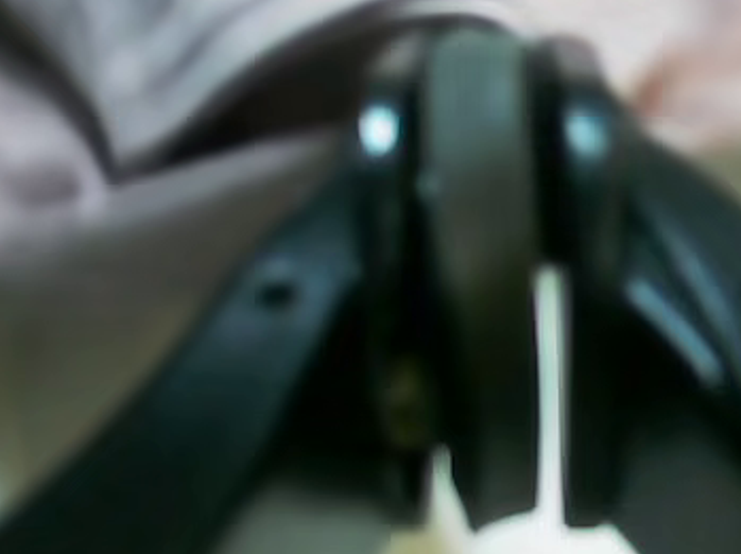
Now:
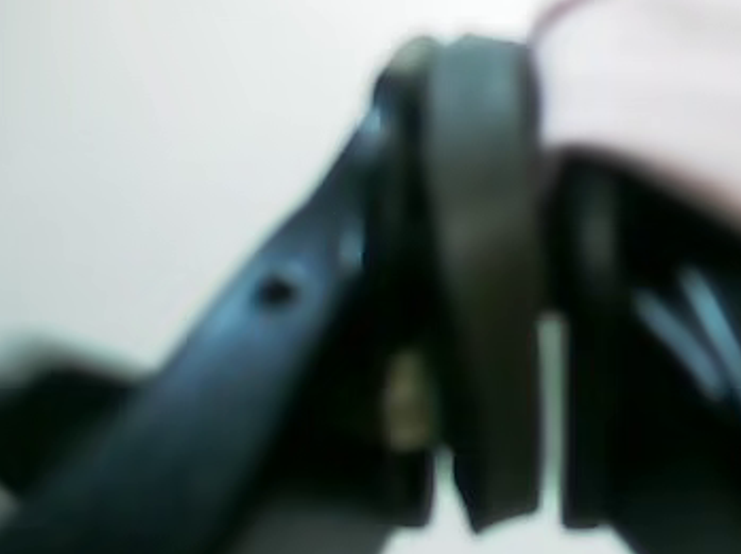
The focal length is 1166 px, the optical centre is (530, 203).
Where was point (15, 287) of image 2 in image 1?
out of view
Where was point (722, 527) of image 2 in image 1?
on the gripper
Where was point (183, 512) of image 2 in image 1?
on the gripper
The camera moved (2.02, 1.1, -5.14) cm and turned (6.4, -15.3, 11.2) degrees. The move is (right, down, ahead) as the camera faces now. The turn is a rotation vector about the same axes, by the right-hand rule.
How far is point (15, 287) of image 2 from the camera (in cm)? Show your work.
In image 1: out of view, so can't triangulate
Depth ≈ 42.5 cm
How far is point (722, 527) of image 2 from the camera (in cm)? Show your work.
In image 1: it moves with the camera, so can't triangulate
Depth ≈ 7.9 cm
